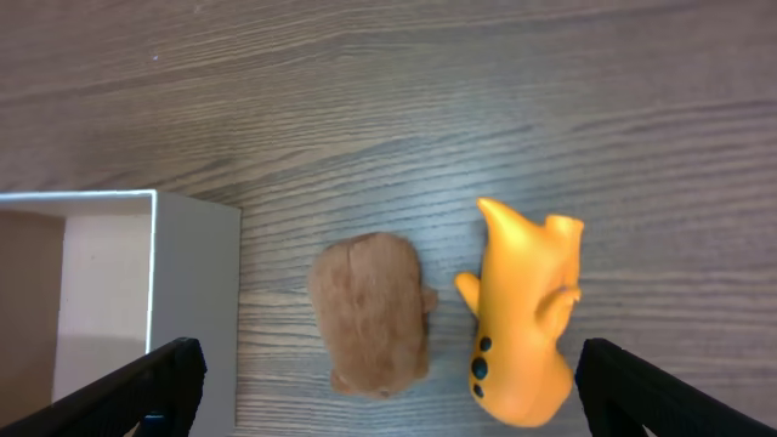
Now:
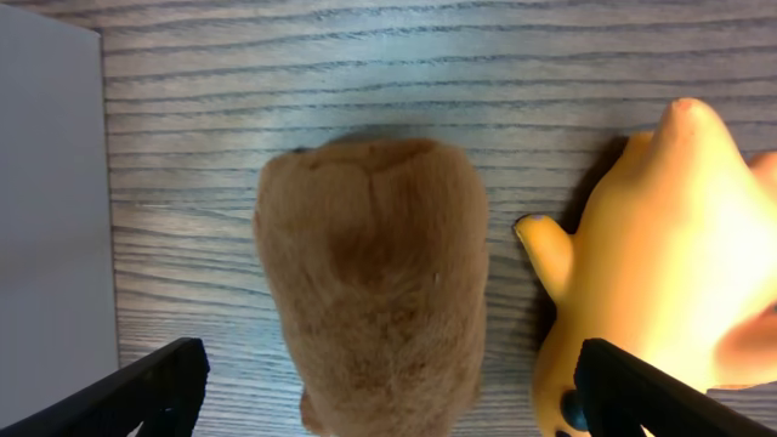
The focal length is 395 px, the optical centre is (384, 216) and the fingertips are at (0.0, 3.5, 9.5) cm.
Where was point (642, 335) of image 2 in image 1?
[504, 317]
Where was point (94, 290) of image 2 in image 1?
[225, 340]
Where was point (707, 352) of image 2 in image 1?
[531, 320]
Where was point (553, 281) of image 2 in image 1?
[472, 306]
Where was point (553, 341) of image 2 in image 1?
[477, 341]
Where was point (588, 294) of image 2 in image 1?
[483, 305]
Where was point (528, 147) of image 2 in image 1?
[452, 235]
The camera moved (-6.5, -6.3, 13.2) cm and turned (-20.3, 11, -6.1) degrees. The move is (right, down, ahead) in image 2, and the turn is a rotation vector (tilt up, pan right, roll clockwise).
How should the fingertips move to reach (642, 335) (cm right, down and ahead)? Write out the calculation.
Match in image 1: (504, 317)
Lens distortion: small
Without the rotation = (504, 317) rotated by (20.3, -11, 6.1) degrees = (419, 181)
Disparity in x = 419 - 642 = -223 px
Pixels from centre = 419 - 384 = 35 px
Depth = (focal length * move right - pixels from centre * move ahead) / disparity = (395 * (-6.5) - 35 * 13.2) / (-223) = (-2567.5 - 462) / (-223) = -3029.5 / (-223) = 13.6 cm
Right of the camera = (x - centre x) * depth / focal length = (642 - 384) * 13.6 / 395 = 8.9 cm
Down from the camera = (y - centre y) * depth / focal length = (335 - 216) * 13.6 / 395 = 4.1 cm
Offset = (right, down, depth) - fingertips = (8.9, 4.1, 13.6) - (0.0, 3.5, 9.5) = (8.9, 0.6, 4.1) cm
Would the fingertips close on that exact spot? no
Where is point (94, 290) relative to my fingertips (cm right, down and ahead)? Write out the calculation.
Match in image 1: (225, 340)
Lens distortion: small
Without the rotation = (225, 340) rotated by (20.3, -11, 6.1) degrees = (131, 178)
Disparity in y = 178 - 290 = -112 px
Pixels from centre = 178 - 216 = -38 px
Depth = (focal length * move down - pixels from centre * move ahead) / disparity = (395 * (-6.3) - (-38) * 13.2) / (-112) = (-2488.5 - (-501.6)) / (-112) = -1986.9 / (-112) = 17.7 cm
Right of the camera: about -13.2 cm
Down from the camera: about 3.4 cm
Offset = (right, down, depth) - fingertips = (-13.2, 3.4, 17.7) - (0.0, 3.5, 9.5) = (-13.2, -0.1, 8.2) cm
Would the fingertips close on that exact spot? no
